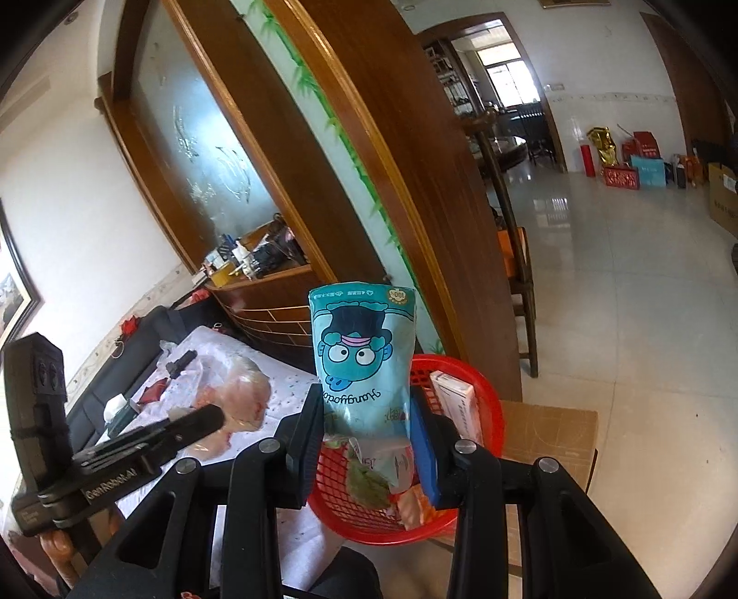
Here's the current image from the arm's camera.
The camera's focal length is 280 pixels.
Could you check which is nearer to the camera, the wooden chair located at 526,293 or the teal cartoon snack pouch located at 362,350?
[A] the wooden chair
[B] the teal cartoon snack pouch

B

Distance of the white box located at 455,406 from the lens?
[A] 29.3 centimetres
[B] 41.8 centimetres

A

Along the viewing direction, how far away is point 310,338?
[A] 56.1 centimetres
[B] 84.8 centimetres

B

